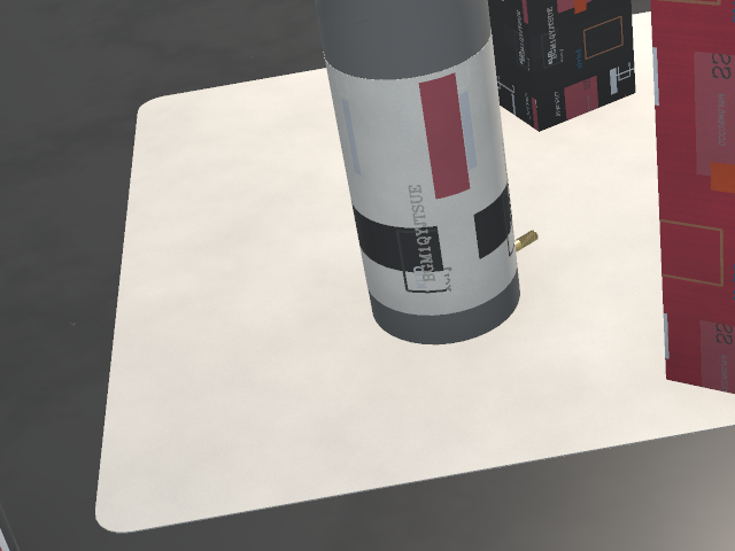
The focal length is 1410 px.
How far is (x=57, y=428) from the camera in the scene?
566 mm

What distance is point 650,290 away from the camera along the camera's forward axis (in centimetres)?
58.0

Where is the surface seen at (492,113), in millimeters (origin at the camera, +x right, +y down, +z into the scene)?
(47, -61, 531)

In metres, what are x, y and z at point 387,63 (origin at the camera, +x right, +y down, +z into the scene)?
(0.007, -0.075, 0.501)

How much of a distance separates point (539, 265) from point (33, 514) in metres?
0.232

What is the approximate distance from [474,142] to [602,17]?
19.1cm

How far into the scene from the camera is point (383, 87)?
50.7cm

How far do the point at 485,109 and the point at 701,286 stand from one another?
0.103 meters

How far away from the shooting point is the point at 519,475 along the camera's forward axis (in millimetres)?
503

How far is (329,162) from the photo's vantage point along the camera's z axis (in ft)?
2.322

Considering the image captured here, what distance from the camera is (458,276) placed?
1.816ft

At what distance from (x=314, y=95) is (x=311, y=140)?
0.164ft

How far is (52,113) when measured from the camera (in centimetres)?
80.2

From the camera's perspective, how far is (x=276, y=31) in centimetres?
84.8

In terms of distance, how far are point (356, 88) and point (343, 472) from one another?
5.52 inches

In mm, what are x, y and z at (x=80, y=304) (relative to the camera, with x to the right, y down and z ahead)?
(-129, 13, 637)

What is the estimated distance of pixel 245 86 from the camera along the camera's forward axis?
79.2cm
